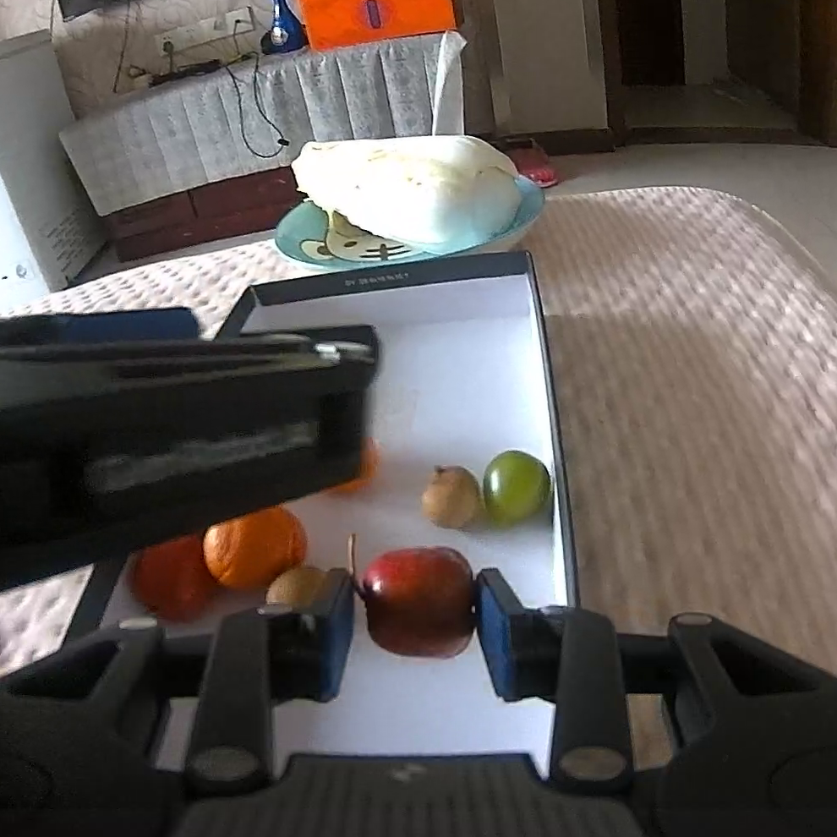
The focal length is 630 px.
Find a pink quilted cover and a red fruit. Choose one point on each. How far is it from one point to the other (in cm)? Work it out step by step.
Pink quilted cover: pixel (760, 472), depth ≈ 24.6 cm
Red fruit: pixel (417, 594), depth ≈ 12.6 cm
Offset in the image plane ≈ 15.3 cm
Depth offset = 24.6 - 12.6 = 12.0 cm
Total distance = √(offset in the image plane² + depth offset²) = √(15.3² + 12.0²) = 19.4 cm
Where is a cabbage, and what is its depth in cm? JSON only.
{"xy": [426, 189], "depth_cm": 38.9}
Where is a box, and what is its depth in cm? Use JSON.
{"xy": [464, 369], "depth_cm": 33.5}
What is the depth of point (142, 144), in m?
1.612
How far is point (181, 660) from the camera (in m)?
0.082
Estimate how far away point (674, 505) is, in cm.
24.3
